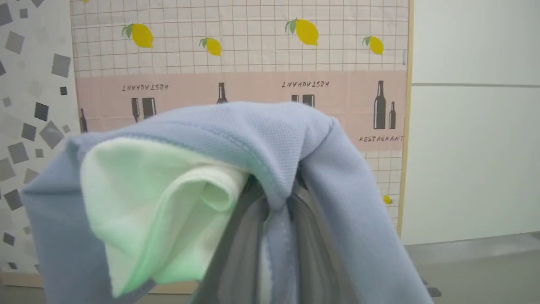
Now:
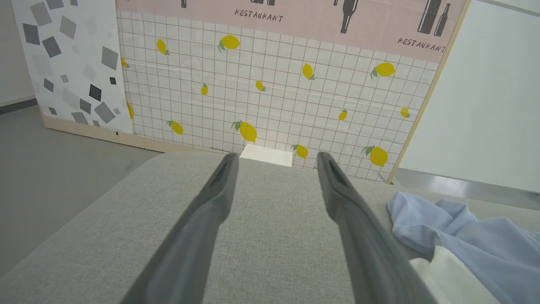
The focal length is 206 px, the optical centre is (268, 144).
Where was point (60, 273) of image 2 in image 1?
out of view
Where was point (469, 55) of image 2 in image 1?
[424, 131]
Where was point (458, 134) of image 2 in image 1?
[442, 199]
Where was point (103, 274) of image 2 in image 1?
out of view
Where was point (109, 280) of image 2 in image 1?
out of view
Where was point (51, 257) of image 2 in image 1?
out of view
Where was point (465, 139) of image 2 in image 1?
[450, 203]
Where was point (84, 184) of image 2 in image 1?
out of view
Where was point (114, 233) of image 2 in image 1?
out of view
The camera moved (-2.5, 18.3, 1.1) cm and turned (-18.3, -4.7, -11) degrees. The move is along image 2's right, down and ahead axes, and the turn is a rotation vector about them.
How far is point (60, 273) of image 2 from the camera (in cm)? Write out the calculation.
Same point in image 1: out of view, so can't triangulate
Estimated depth ≈ 19.6 cm
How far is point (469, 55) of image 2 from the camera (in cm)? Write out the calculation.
Same point in image 1: (424, 131)
Lens distortion: too large to triangulate
Estimated depth ≈ 83.8 cm
